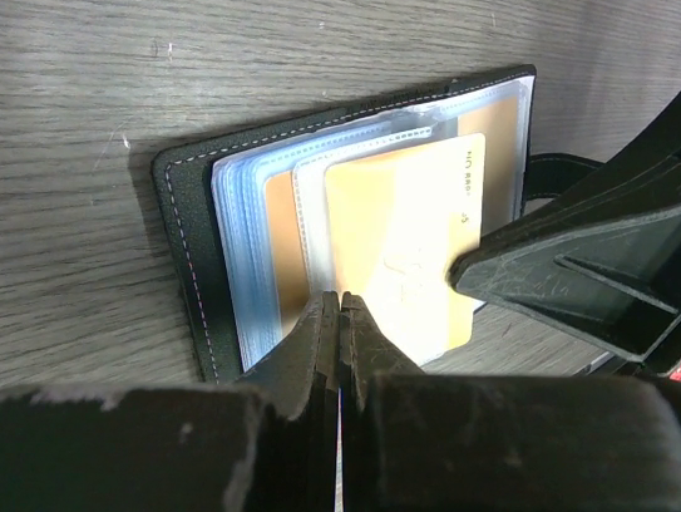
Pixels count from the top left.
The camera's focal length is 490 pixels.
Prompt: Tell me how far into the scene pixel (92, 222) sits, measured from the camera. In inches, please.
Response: It's about 4.4 in away.

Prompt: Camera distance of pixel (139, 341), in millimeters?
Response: I'd say 128 mm.

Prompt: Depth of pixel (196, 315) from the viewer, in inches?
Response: Roughly 5.2 in from the viewpoint.

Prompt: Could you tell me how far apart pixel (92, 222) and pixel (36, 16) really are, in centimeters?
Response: Roughly 4.2 cm in a straight line.

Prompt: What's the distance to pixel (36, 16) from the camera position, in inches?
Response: It's about 3.7 in away.

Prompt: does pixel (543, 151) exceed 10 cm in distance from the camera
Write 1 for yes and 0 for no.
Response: 1

